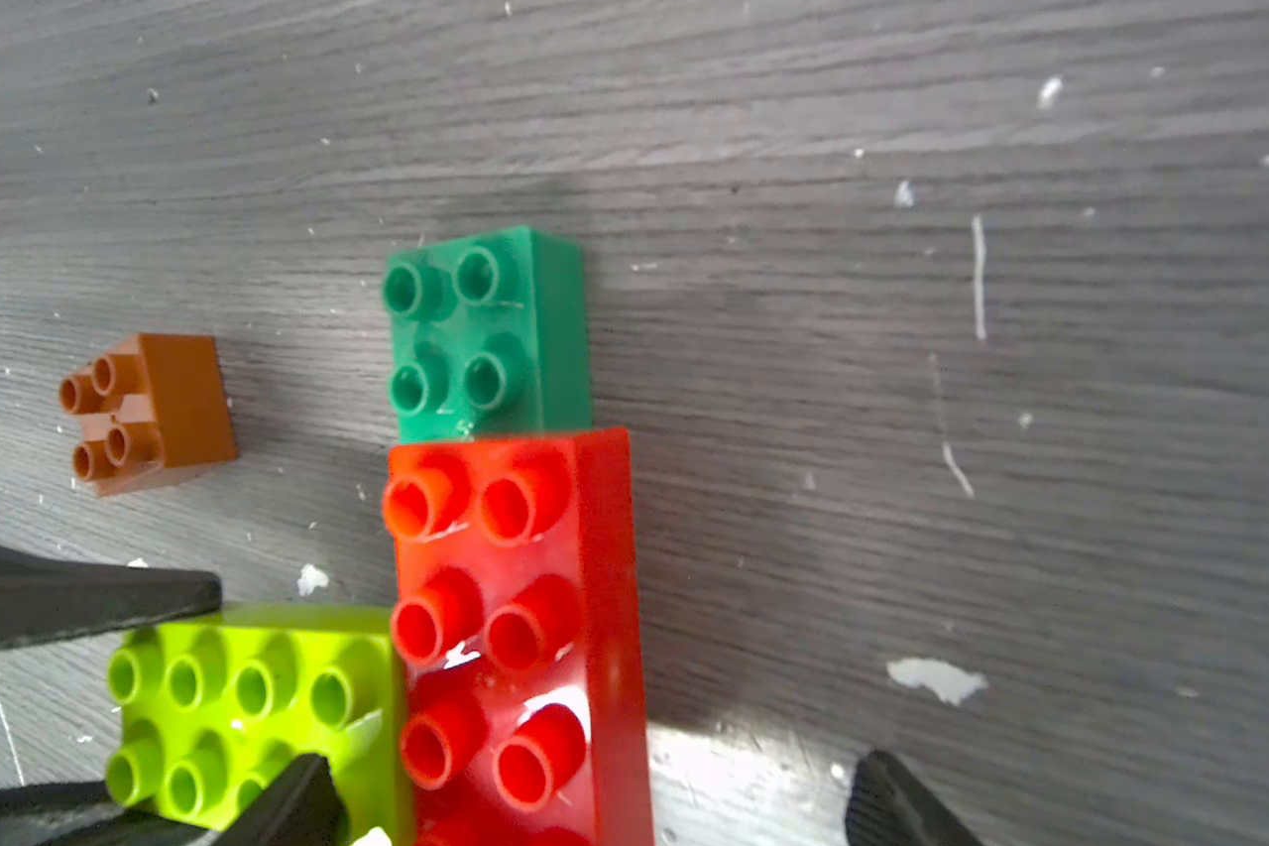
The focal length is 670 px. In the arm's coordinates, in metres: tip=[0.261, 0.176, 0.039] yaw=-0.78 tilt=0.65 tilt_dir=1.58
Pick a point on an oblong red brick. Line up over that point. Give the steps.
Oblong red brick: at (521, 658)
Spot straight below the gripper: (609, 782)
Error right in the picture ≈ -0.008 m
Error up in the picture ≈ 0.018 m
Picture right, in the arm's axes = (cos(yaw), sin(yaw)) = (cos(-0.78), sin(-0.78)) = (0.711, -0.703)
Picture up, in the arm's axes = (-sin(yaw), cos(yaw)) = (0.703, 0.711)
Move = error right × picture right + error up × picture up = -0.008 × (0.711, -0.703) + 0.018 × (0.703, 0.711) = (0.007, 0.018) m
New position = tip + move = (0.261, 0.176) + (0.007, 0.018) = (0.268, 0.194) m
Distance to move = √(0.007² + 0.018²) = 0.019 m
Lined up before moving (within 0.02 m)? 0.019 < 0.02, so yes
